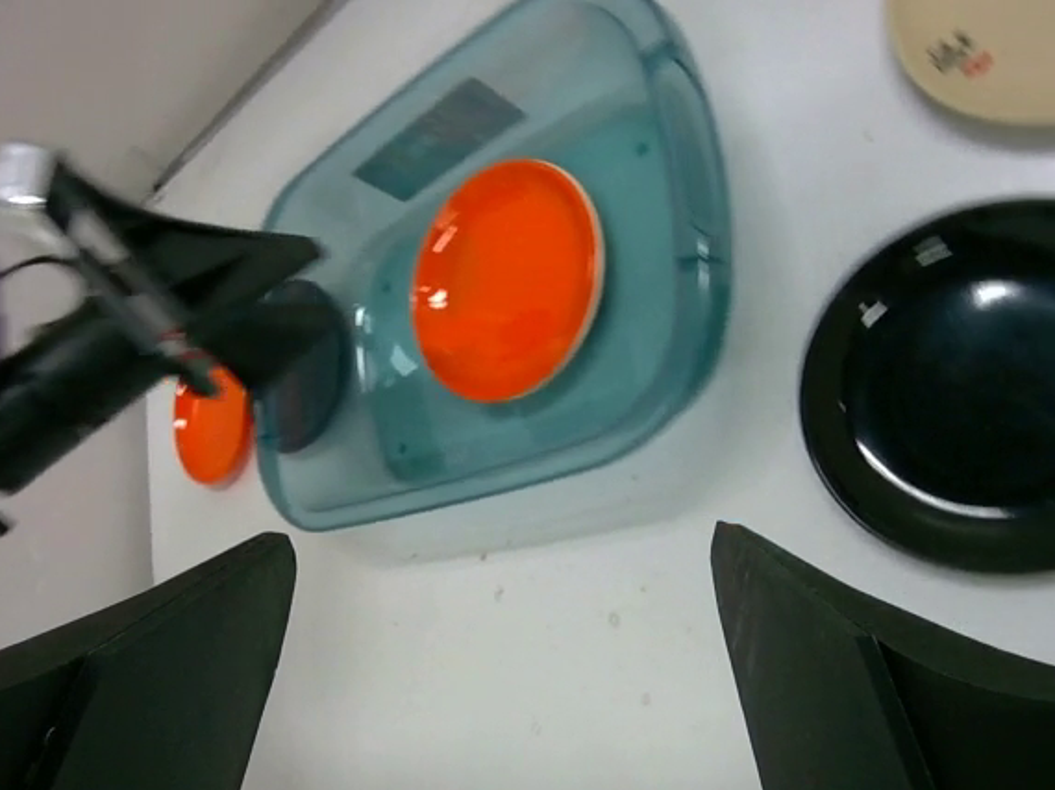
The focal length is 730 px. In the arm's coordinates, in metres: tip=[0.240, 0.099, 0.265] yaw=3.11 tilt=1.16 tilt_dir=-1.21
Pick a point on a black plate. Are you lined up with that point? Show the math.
Black plate: pixel (957, 393)
Spot straight below the gripper: (875, 543)
Gap right in the image ≈ 0.040 m
Gap up in the image ≈ 0.061 m
Image right, in the arm's axes = (cos(yaw), sin(yaw)) = (cos(3.11), sin(3.11)) = (-1.000, 0.032)
Image up, in the arm's axes = (-sin(yaw), cos(yaw)) = (-0.032, -1.000)
Move = gap right × image right + gap up × image up = 0.040 × (-1.000, 0.032) + 0.061 × (-0.032, -1.000) = (-0.042, -0.060) m
New position = tip + move = (0.240, 0.099) + (-0.042, -0.060) = (0.198, 0.039) m
Distance to move = √((-0.042)² + (-0.060)²) = 0.073 m
Lined up (within 0.02 m)? 0.073 ≥ 0.02, so no
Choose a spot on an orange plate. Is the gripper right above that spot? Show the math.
Orange plate: pixel (509, 263)
Spot straight below the gripper: (875, 543)
Gap right in the image ≈ -0.194 m
Gap up in the image ≈ 0.175 m
Image right, in the arm's axes = (cos(yaw), sin(yaw)) = (cos(3.11), sin(3.11)) = (-1.000, 0.032)
Image up, in the arm's axes = (-sin(yaw), cos(yaw)) = (-0.032, -1.000)
Move = gap right × image right + gap up × image up = -0.194 × (-1.000, 0.032) + 0.175 × (-0.032, -1.000) = (0.188, -0.181) m
New position = tip + move = (0.240, 0.099) + (0.188, -0.181) = (0.428, -0.082) m
Distance to move = √(0.188² + (-0.181)²) = 0.261 m
Lined up (within 0.02 m)? 0.261 ≥ 0.02, so no
